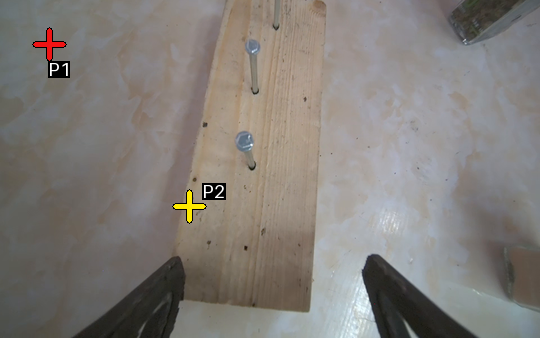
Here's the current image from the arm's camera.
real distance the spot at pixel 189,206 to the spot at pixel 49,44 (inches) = 7.9
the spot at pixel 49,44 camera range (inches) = 6.6
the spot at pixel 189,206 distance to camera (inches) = 4.3
